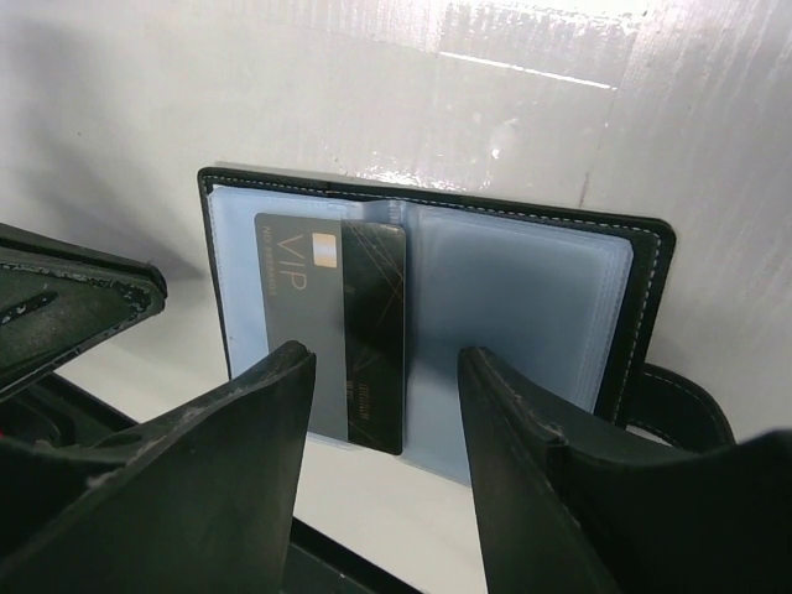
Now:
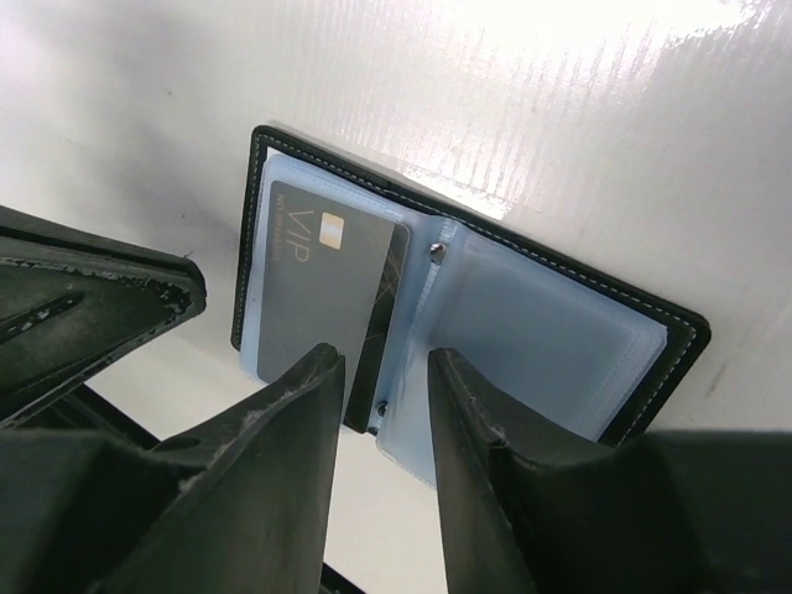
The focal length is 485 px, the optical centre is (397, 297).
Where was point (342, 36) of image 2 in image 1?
out of view
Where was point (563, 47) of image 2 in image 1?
out of view
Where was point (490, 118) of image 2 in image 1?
out of view
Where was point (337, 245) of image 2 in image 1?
moved
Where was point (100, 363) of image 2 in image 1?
moved
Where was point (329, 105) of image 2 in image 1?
out of view
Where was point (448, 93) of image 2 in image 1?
out of view
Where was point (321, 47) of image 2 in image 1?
out of view
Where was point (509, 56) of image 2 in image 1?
out of view
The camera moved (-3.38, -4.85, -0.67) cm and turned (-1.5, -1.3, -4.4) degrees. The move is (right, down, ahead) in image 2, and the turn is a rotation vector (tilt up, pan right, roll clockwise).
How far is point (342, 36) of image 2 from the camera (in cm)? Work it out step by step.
In image 1: out of view, so can't triangulate
Depth ≈ 14.9 cm
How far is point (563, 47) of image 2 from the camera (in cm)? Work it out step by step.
In image 1: out of view, so can't triangulate
Depth ≈ 12.5 cm
